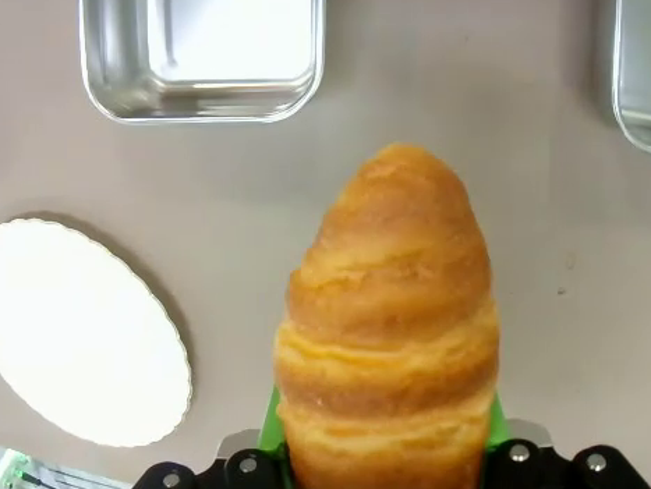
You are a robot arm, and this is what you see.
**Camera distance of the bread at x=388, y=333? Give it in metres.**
about 0.099 m

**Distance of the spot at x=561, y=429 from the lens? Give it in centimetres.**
about 35.9 cm

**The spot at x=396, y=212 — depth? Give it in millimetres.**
about 100 mm

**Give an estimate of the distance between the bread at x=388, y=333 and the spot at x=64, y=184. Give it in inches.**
about 12.1 in

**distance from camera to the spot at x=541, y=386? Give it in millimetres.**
about 343 mm

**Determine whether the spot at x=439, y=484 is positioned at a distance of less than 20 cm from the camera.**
yes

